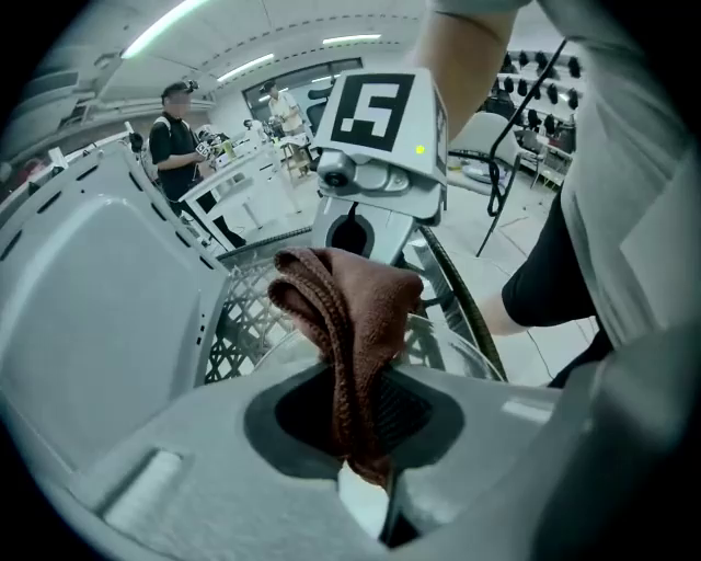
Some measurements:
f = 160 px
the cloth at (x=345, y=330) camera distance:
91 millimeters
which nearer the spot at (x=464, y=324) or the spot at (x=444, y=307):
the spot at (x=464, y=324)
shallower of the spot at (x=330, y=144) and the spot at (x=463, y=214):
the spot at (x=330, y=144)
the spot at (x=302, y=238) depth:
289 millimeters
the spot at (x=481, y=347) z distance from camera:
122 millimeters
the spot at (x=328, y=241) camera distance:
149 millimeters
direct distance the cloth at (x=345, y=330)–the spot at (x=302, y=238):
238 millimeters
